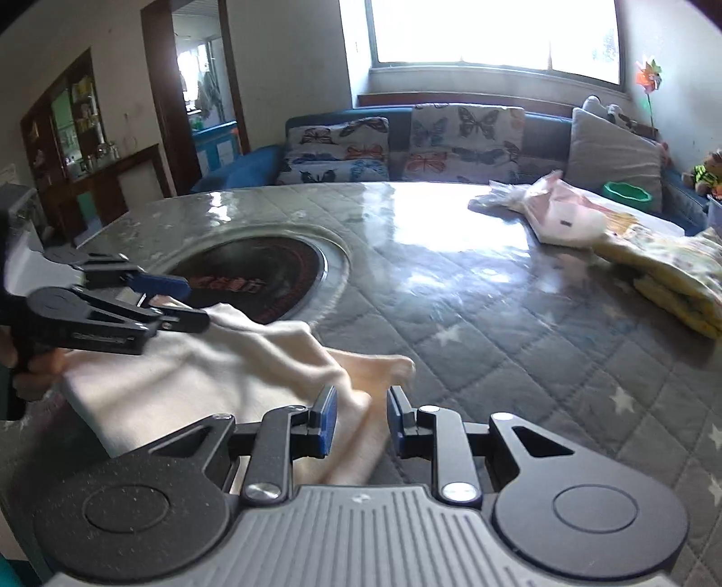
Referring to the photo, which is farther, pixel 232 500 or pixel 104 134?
pixel 104 134

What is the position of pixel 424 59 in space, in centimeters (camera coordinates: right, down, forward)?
(49.9, -196.9, 205.1)

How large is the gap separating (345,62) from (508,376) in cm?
210.0

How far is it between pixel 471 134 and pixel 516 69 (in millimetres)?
1089

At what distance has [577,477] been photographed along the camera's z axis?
5.3 centimetres

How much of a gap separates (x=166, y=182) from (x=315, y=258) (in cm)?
281.9

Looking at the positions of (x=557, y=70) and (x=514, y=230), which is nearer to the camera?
(x=514, y=230)

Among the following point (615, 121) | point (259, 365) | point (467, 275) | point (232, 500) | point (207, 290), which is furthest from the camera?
point (615, 121)

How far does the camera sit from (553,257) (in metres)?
0.321

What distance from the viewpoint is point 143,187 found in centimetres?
244.5

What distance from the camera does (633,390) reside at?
176 mm

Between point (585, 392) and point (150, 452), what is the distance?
23.6 centimetres

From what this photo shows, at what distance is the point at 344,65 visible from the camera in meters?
1.636

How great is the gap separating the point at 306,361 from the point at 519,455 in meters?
0.140

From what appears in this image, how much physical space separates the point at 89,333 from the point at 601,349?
0.350 metres

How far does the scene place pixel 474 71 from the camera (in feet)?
6.123

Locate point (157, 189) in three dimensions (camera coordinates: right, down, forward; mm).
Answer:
(-1796, -1080, 2440)

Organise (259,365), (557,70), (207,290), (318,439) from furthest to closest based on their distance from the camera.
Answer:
1. (557,70)
2. (207,290)
3. (259,365)
4. (318,439)

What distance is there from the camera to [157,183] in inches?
94.55

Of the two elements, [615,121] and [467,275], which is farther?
[615,121]

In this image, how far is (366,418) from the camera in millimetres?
163

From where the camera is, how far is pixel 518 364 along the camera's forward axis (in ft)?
0.704

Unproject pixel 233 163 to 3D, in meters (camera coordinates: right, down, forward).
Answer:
(-0.675, -0.794, 1.583)
